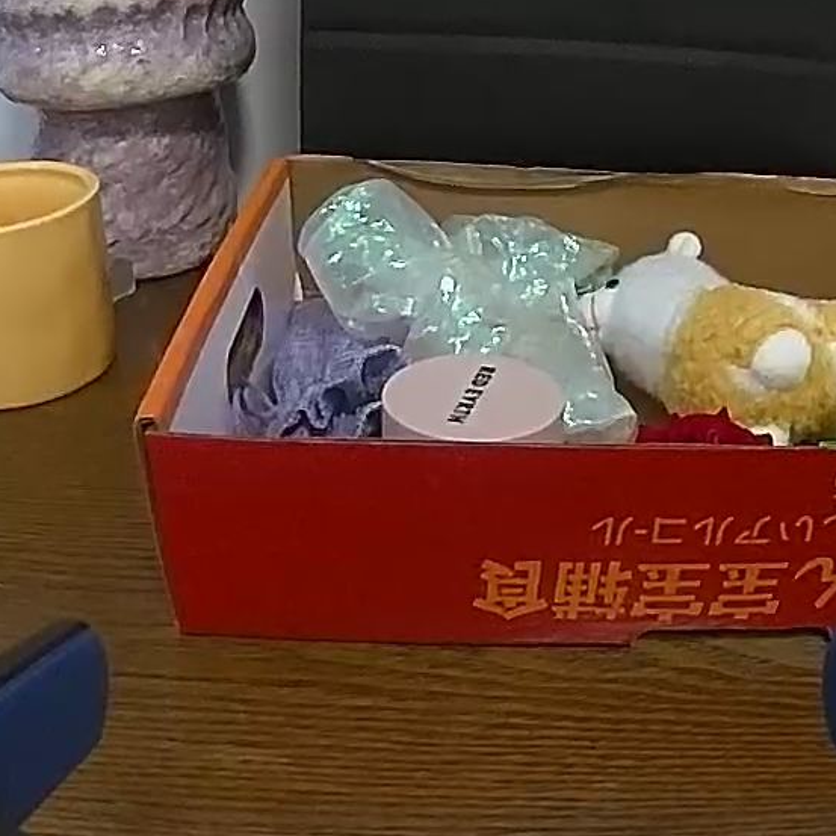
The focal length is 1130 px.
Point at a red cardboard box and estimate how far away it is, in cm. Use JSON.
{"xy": [631, 548], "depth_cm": 29.3}
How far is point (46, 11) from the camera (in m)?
0.466
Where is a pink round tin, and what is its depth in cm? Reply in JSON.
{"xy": [475, 401], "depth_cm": 33.6}
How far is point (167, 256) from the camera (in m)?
0.545
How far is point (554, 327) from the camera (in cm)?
39.5
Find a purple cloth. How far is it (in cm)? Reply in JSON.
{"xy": [313, 363], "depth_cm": 39.8}
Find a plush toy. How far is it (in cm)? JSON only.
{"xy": [759, 340], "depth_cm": 36.9}
